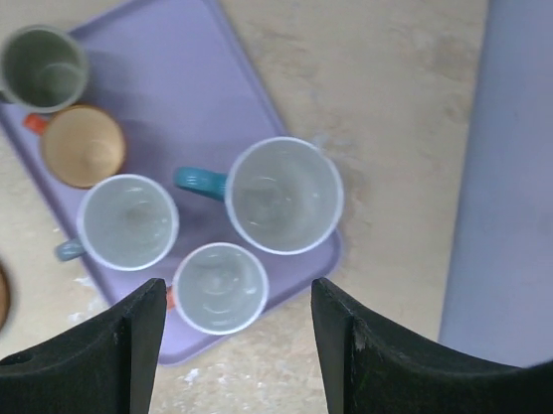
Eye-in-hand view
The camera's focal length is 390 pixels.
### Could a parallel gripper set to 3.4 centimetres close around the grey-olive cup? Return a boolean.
false

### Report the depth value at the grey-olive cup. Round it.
Looks like 33 centimetres.

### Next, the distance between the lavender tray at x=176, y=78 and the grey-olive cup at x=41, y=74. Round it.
Roughly 12 centimetres.

